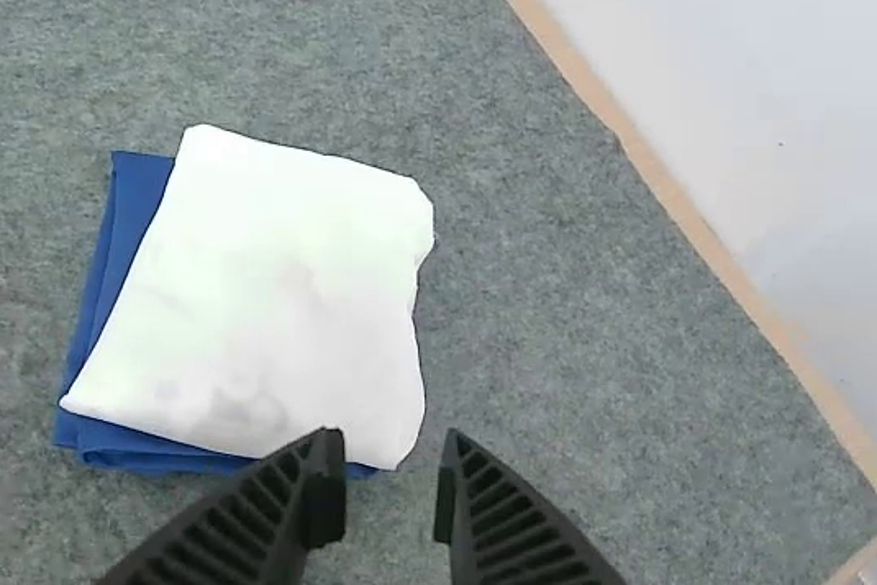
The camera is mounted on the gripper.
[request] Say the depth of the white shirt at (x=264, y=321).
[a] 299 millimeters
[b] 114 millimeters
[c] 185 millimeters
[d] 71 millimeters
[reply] a
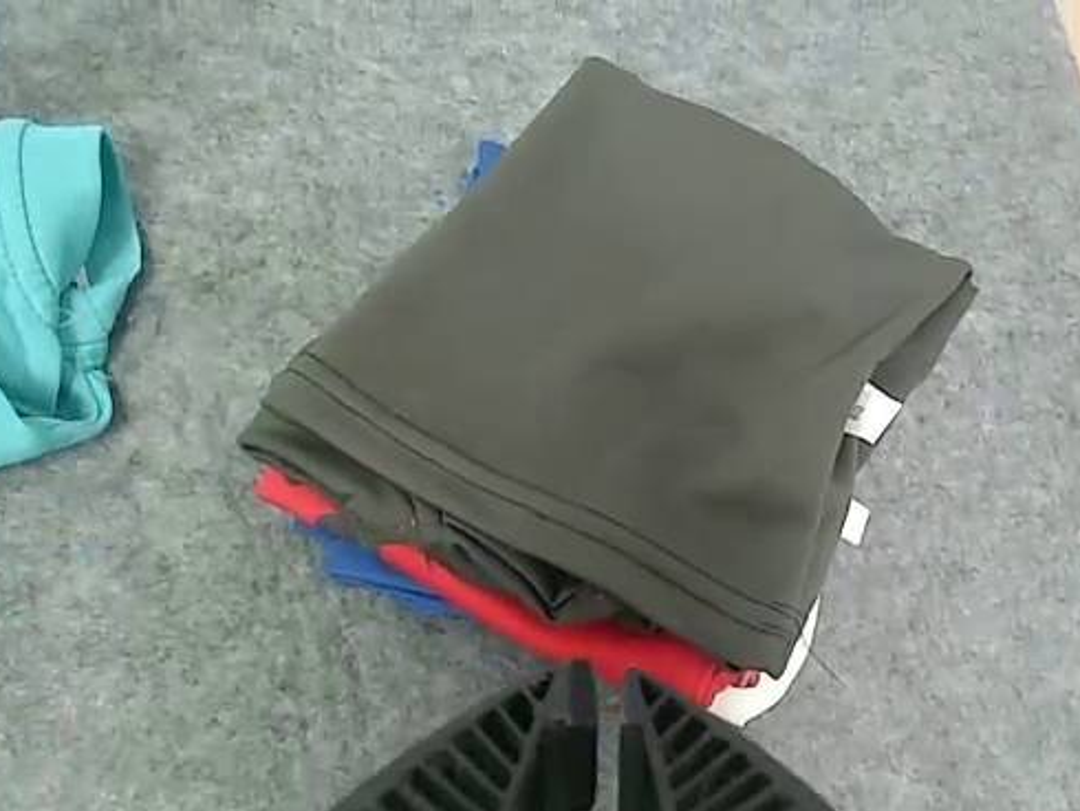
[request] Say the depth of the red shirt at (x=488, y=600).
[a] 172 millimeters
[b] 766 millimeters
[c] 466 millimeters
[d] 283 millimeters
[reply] d
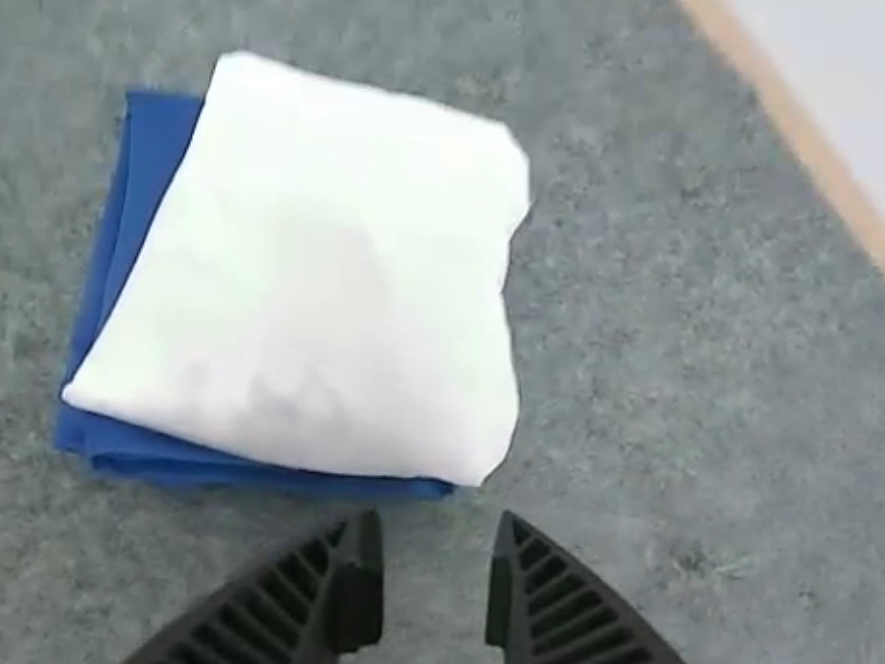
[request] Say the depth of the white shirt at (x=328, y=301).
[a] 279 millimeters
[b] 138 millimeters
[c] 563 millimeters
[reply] a
